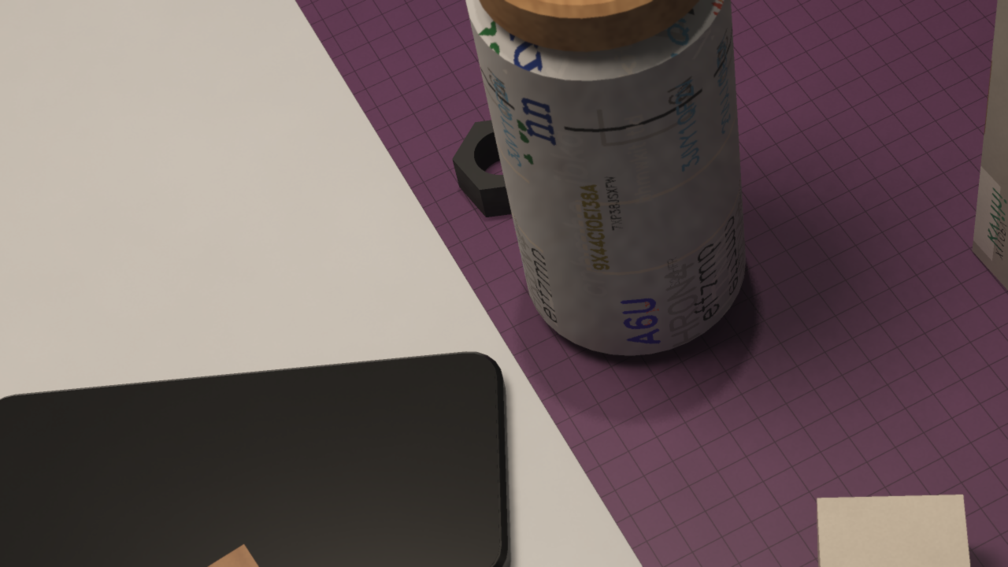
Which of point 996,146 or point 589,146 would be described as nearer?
point 589,146

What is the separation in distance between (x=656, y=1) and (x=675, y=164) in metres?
0.055

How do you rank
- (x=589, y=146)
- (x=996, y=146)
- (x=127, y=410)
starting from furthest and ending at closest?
1. (x=127, y=410)
2. (x=996, y=146)
3. (x=589, y=146)

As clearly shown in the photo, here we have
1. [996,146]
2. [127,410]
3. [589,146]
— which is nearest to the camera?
[589,146]

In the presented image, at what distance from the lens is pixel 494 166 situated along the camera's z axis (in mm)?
590

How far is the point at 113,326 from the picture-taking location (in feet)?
1.889

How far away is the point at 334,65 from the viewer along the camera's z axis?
2.046ft

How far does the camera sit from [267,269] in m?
0.580

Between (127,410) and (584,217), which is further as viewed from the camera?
(127,410)

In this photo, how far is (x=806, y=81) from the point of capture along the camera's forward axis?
593mm

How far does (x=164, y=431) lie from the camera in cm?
54.2

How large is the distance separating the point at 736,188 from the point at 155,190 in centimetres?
19.1

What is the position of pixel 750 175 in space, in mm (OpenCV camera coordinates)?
(72, -32, 575)

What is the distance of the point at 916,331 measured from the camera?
21.14 inches

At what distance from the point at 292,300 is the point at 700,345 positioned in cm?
12.0

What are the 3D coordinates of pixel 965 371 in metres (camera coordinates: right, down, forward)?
(0.124, 0.024, 0.528)

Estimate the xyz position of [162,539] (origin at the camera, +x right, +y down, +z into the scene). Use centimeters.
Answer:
(-9.1, 6.8, 52.2)

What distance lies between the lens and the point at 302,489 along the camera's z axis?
52.6 cm

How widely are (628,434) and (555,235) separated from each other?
64 mm

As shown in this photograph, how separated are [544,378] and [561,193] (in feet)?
0.255

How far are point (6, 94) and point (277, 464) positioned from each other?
0.595 ft

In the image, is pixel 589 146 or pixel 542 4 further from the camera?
pixel 589 146

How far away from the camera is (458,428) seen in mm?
530
